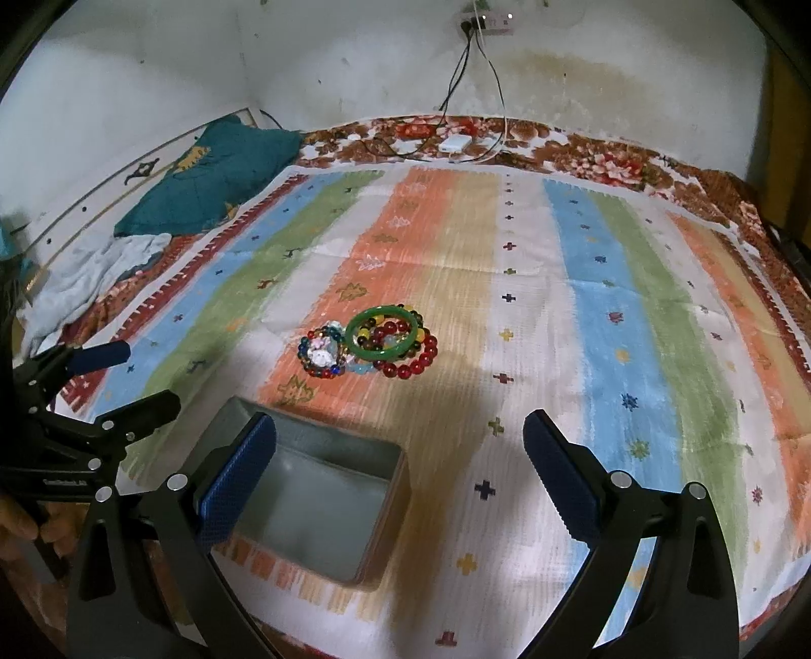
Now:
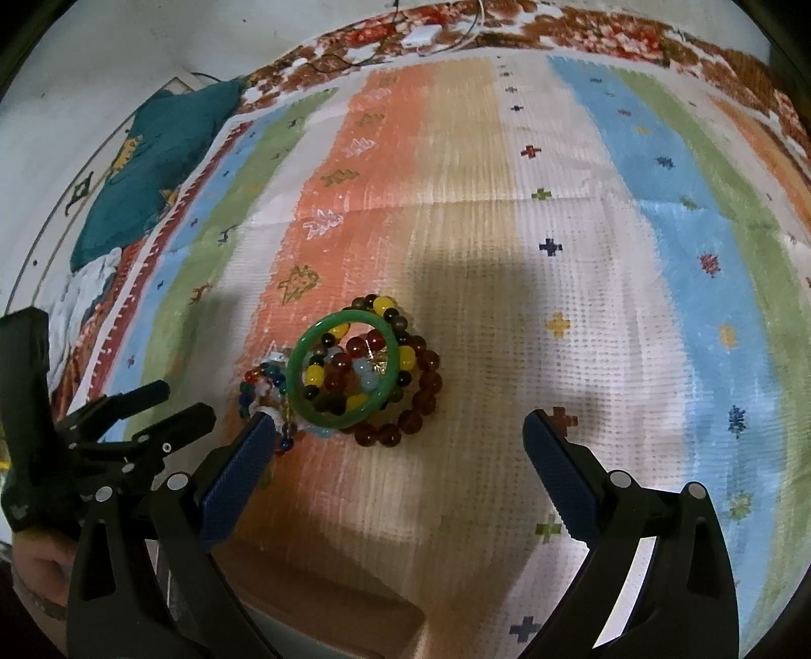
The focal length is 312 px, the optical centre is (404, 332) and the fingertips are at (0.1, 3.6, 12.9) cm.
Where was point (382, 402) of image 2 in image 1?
[402, 353]
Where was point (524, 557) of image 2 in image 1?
[481, 439]
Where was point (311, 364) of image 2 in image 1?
[362, 328]
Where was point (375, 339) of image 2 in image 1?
[401, 325]
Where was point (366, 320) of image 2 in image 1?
[398, 313]
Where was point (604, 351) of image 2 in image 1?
[532, 349]
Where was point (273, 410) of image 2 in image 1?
[326, 353]
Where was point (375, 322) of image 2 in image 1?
[404, 315]
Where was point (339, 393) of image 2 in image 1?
[378, 344]
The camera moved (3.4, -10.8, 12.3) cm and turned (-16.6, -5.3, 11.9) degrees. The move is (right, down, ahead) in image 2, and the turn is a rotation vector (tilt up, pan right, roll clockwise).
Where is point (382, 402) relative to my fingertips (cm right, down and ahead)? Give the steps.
In image 1: (402, 353)
Lens distortion: small
Without the rotation = (402, 353) rotated by (16.6, 5.3, -11.9) degrees = (426, 259)
Disparity in y = 259 - 402 = -143 px
Pixels from centre = 259 - 332 = -73 px
Depth = (focal length * move down - pixels from centre * move ahead) / disparity = (312 * (-10.8) - (-73) * 12.3) / (-143) = (-3369.6 - (-897.9)) / (-143) = -2471.7 / (-143) = 17.3 cm
Right of the camera = (x - centre x) * depth / focal length = (382 - 404) * 17.3 / 312 = -1.2 cm
Down from the camera = (y - centre y) * depth / focal length = (402 - 332) * 17.3 / 312 = 3.9 cm
From the fingertips = (right, down, depth) - fingertips = (-1.2, 3.9, 17.3) - (0.1, 3.6, 12.9) = (-1.3, 0.3, 4.4) cm
Between the fingers? no
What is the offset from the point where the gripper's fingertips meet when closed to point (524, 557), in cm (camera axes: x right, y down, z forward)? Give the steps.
In image 1: (481, 439)
Lens distortion: too large to triangulate
Depth: about 11.7 cm
Right of the camera: about 6.0 cm
Down from the camera: about 11.2 cm
From the fingertips = (right, down, depth) - fingertips = (6.0, 11.2, 11.7) - (0.1, 3.6, 12.9) = (5.9, 7.6, -1.2) cm
Between the fingers? no
